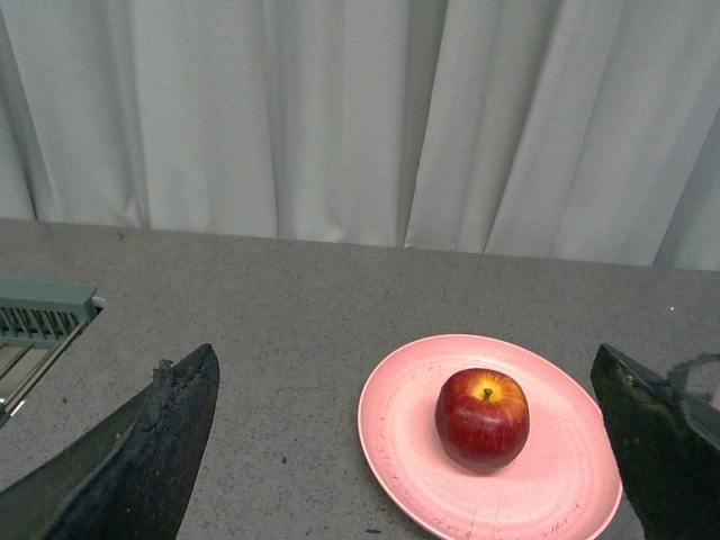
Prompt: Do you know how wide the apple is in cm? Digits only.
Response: 7

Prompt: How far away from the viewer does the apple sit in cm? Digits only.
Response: 35

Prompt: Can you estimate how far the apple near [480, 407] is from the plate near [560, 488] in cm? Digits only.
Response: 11

